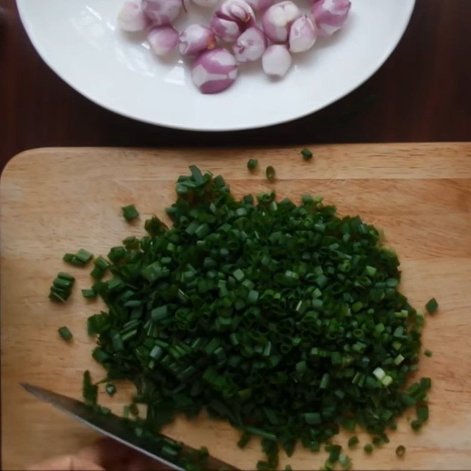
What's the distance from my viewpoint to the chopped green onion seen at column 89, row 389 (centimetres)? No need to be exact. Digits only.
54
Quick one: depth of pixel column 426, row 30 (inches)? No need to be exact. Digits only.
22
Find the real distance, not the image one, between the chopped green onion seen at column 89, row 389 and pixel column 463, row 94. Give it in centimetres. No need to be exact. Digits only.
28
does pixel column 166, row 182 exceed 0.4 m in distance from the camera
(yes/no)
yes
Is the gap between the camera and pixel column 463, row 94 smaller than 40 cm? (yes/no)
no
